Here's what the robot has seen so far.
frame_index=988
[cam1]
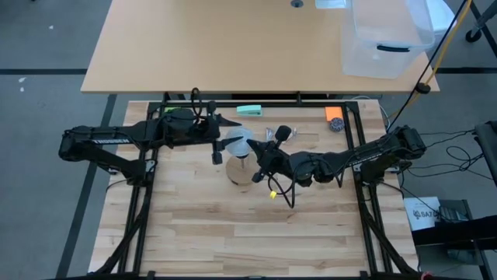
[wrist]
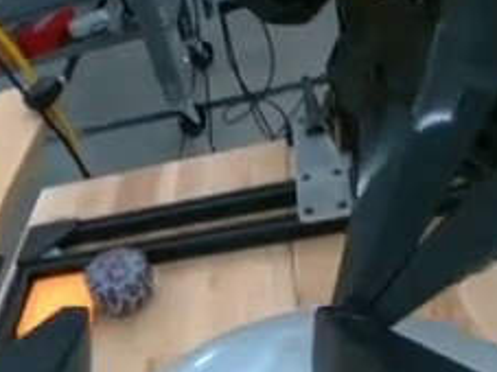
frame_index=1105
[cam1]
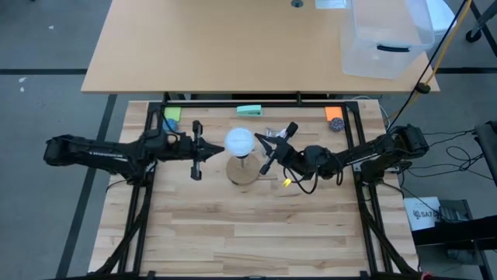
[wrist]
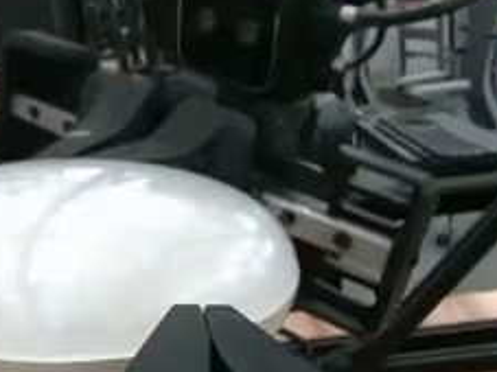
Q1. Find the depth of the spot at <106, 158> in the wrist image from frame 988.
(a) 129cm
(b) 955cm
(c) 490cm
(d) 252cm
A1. (d) 252cm

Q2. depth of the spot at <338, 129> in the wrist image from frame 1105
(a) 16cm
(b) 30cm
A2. (b) 30cm

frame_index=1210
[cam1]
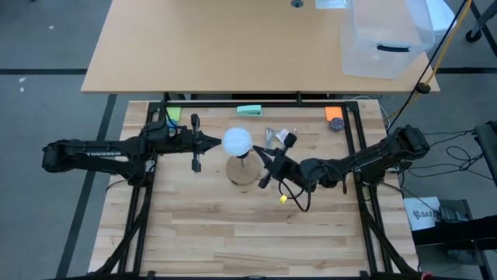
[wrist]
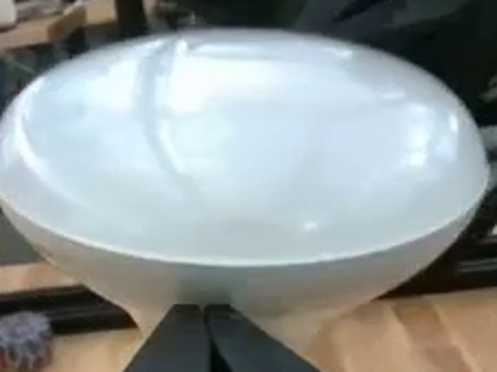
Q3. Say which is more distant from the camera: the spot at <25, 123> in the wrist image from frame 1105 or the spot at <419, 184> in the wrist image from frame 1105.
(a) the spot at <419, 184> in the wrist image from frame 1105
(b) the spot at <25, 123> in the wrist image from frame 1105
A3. (b) the spot at <25, 123> in the wrist image from frame 1105

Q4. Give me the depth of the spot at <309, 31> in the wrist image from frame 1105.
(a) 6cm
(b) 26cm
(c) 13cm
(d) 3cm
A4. (b) 26cm

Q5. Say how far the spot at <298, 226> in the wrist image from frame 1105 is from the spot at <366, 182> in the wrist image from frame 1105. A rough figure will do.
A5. 3cm

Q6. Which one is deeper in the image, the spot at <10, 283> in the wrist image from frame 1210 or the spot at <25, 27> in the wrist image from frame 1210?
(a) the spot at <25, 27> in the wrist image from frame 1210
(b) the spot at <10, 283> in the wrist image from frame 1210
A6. (a) the spot at <25, 27> in the wrist image from frame 1210

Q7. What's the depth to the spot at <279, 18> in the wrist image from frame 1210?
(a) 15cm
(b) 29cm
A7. (b) 29cm

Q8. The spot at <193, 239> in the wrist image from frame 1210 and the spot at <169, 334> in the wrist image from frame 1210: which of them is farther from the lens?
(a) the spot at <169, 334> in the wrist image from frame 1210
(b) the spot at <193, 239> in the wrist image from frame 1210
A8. (b) the spot at <193, 239> in the wrist image from frame 1210

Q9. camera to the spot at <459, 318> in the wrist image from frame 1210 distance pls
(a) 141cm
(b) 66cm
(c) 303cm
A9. (b) 66cm

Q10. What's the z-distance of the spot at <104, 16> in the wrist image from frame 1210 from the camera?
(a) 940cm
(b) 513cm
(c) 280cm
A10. (c) 280cm

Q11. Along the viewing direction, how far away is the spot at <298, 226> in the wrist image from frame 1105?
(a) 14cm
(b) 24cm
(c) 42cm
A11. (b) 24cm

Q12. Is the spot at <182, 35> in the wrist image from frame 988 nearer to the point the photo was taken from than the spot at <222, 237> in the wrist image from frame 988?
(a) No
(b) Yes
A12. (a) No

